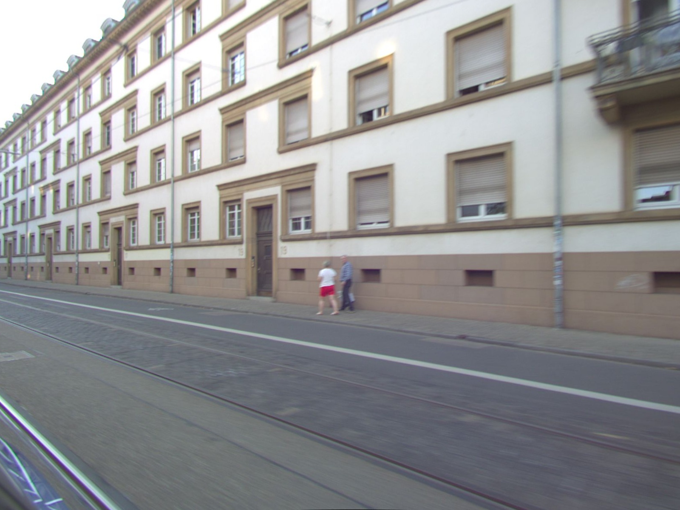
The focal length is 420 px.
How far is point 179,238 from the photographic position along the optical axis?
21002 mm

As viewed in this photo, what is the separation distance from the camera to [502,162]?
34.0 feet

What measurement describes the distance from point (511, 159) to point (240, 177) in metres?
11.2

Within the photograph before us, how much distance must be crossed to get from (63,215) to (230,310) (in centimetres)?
2642

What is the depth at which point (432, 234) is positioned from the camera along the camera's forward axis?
449 inches

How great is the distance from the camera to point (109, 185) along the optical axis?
27802mm

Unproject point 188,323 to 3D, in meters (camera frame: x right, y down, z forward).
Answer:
(-3.87, 1.72, 11.06)

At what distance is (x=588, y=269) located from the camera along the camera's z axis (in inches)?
348

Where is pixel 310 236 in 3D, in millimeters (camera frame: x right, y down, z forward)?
(-1005, -624, 14582)

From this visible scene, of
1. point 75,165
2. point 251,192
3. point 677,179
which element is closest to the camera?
point 677,179

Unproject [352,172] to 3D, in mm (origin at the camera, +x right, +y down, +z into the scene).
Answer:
(400, -2526, 13420)

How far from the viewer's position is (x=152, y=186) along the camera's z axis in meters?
23.0

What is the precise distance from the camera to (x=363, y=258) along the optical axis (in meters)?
13.1

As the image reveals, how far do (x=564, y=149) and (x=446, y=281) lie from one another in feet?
13.5

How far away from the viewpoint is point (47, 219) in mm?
36501

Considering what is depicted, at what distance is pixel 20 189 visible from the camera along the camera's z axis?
43052mm

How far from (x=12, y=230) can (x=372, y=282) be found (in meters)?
47.5

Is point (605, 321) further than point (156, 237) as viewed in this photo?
No

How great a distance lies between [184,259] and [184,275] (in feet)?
2.43

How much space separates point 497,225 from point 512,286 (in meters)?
1.47

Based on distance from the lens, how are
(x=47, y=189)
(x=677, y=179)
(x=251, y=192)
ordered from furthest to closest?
(x=47, y=189) → (x=251, y=192) → (x=677, y=179)

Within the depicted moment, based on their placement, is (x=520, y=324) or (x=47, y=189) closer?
(x=520, y=324)

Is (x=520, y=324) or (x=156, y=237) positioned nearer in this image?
(x=520, y=324)
